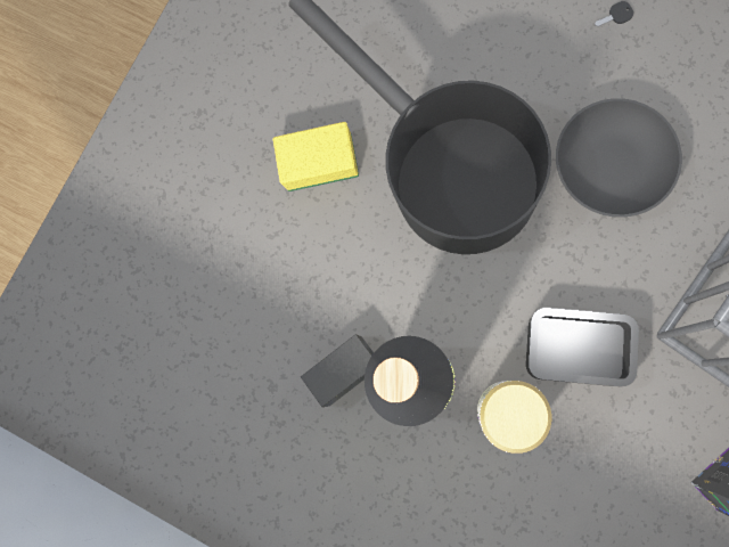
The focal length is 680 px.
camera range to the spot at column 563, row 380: 701 mm
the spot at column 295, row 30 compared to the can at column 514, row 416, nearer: the can at column 514, row 416
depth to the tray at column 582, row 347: 735 mm
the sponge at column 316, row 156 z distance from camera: 777 mm
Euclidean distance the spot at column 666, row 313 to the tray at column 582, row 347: 100 mm
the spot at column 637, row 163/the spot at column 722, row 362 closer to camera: the spot at column 722, row 362
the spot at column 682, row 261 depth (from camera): 737 mm
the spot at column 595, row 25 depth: 793 mm
